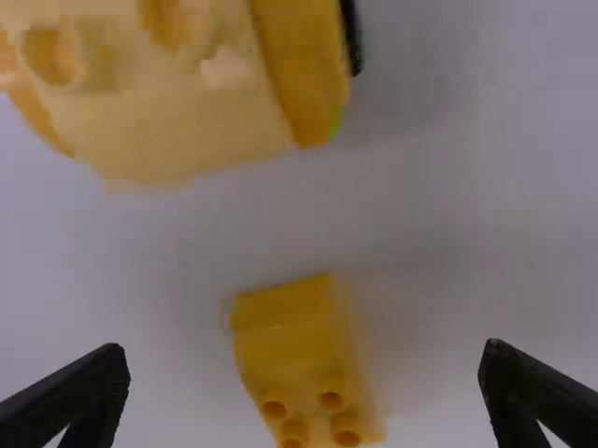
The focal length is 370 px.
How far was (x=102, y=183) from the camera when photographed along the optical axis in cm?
10.2

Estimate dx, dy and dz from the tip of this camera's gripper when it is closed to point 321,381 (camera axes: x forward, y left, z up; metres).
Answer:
(0.002, -0.005, -0.006)

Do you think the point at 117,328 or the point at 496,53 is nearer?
the point at 496,53

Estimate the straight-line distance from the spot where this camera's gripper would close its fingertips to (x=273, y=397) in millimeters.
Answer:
14

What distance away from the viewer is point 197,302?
0.385 ft

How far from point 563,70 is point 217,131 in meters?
0.076

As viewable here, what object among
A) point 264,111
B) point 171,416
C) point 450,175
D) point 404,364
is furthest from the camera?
point 171,416

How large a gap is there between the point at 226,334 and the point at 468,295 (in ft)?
0.253

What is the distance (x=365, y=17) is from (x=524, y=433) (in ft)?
0.319

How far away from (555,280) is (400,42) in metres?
0.078

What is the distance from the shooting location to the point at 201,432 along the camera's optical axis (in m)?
0.148

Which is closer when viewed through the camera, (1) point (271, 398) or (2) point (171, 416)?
(1) point (271, 398)

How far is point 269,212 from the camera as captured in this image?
10.1 centimetres

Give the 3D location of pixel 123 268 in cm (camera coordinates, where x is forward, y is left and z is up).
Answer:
(11.4, 5.5, -1.3)

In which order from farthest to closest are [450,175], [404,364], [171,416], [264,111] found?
[171,416], [404,364], [450,175], [264,111]

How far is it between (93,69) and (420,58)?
65 millimetres

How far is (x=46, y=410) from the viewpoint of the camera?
2.61 inches

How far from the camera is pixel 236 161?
68 mm

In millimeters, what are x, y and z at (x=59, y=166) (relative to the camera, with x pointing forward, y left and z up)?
(100, 67, 17)

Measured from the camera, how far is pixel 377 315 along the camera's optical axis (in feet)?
0.371

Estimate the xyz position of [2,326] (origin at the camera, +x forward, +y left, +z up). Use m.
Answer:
(0.131, 0.107, -0.035)

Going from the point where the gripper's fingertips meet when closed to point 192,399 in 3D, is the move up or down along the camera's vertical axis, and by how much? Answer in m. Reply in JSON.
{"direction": "down", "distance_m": 0.031}

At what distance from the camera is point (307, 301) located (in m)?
0.102

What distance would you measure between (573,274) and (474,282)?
0.026 metres

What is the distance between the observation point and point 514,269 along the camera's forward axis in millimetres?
102

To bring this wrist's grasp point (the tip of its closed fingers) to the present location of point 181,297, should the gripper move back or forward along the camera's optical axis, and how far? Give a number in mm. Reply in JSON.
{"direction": "forward", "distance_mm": 22}

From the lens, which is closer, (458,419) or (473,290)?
(473,290)
